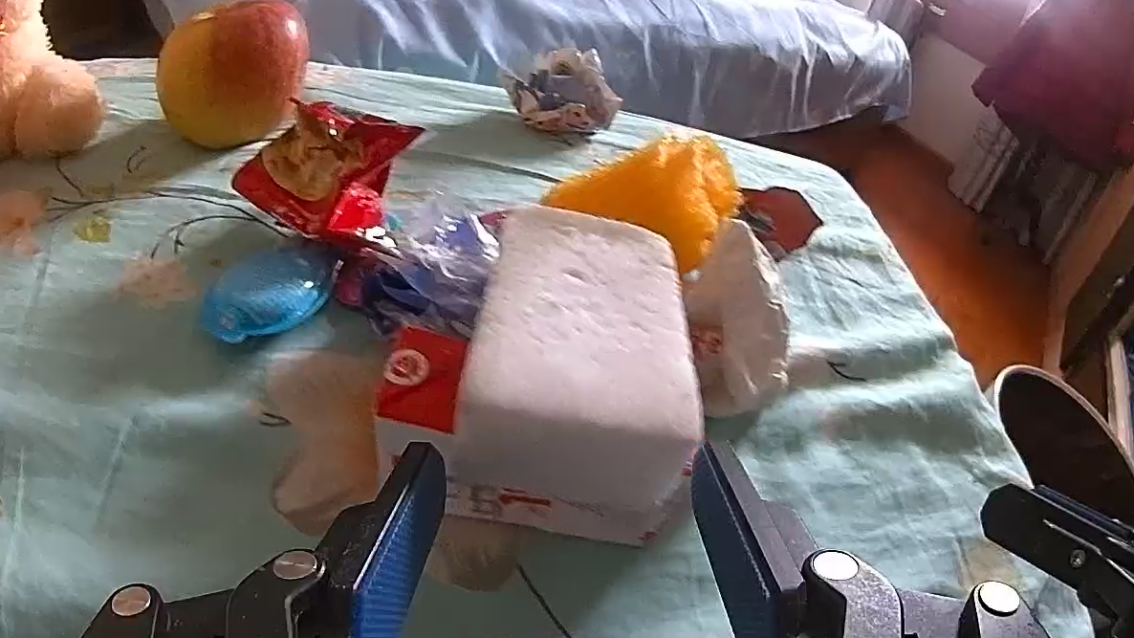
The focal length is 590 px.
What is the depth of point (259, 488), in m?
0.155
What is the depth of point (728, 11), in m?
0.773
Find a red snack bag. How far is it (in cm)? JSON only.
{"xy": [316, 177], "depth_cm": 22.1}
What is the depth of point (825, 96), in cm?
109.0
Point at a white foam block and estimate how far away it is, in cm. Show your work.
Location: (577, 398)
Endpoints: (473, 337), (697, 380)
Size in the image = √((697 - 473)² + (380 - 337)²) = 228 px
Actual size ≈ 4.9 cm
Distance = focal length · actual size / size in the image = 590 · 4.9 / 228 = 12.7 cm
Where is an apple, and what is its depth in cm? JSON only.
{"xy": [232, 65], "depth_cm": 24.8}
